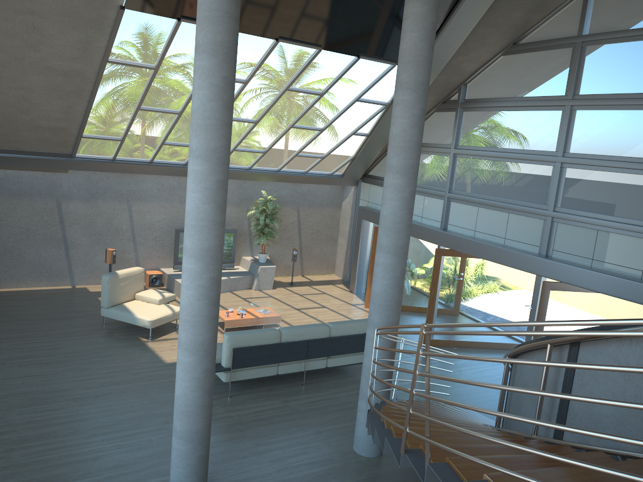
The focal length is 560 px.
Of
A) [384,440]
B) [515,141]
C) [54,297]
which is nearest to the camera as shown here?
[384,440]

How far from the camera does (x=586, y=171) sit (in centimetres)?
860

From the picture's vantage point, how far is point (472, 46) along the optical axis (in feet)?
31.7

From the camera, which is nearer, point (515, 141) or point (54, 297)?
point (515, 141)

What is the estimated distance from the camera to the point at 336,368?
31.2ft

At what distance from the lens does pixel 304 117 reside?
1112 cm

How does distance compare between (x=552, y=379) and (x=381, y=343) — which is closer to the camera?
(x=552, y=379)

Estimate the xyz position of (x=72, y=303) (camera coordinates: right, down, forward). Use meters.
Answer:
(-5.15, 1.29, 11.52)

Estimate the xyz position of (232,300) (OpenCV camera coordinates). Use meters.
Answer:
(-2.07, 1.37, 12.87)

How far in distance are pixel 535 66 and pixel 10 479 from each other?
9.43 meters

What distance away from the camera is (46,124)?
989cm

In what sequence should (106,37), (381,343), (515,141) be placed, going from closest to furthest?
(381,343), (106,37), (515,141)

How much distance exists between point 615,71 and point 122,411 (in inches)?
333

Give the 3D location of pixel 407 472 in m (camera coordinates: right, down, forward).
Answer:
(1.02, 2.74, 6.58)

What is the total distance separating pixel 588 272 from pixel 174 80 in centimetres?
715

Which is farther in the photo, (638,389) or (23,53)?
(23,53)

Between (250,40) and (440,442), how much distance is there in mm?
6763

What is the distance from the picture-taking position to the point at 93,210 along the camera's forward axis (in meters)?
12.7

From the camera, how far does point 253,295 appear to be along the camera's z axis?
13.4 m

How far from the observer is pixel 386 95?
35.3 feet

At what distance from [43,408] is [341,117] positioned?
7.44 m

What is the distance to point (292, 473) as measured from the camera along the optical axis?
249 inches

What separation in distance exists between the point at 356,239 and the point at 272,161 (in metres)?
3.12
